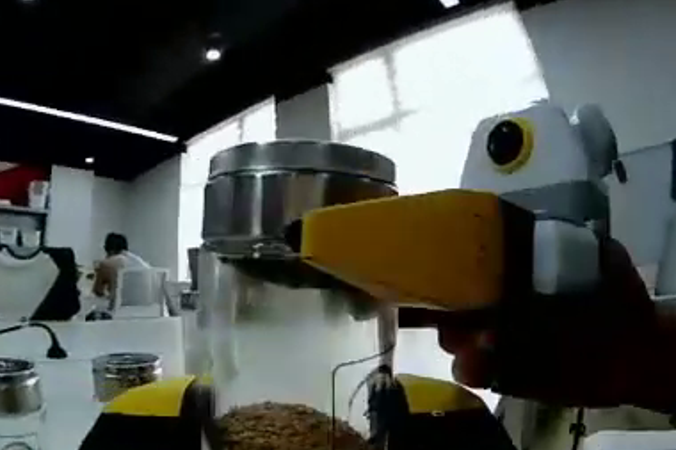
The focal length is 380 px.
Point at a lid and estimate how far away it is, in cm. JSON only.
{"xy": [303, 155], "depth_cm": 8.7}
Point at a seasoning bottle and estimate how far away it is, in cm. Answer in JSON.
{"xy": [6, 399], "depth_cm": 11.9}
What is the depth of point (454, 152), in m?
2.369
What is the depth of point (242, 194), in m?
0.088
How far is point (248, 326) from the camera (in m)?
0.087
